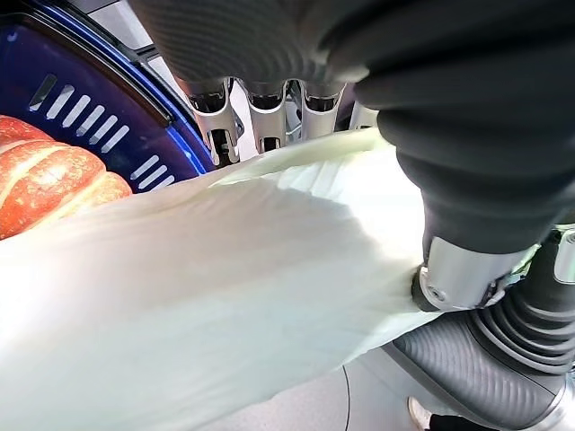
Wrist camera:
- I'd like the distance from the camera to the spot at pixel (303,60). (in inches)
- 2.7 inches
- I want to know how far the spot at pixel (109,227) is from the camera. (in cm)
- 11.8 centimeters
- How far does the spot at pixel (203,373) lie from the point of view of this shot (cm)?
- 11.0 centimeters
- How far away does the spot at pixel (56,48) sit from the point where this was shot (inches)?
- 10.5 inches
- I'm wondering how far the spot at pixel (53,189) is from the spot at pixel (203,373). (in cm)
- 24.8 centimeters
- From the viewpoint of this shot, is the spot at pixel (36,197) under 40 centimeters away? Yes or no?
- Yes
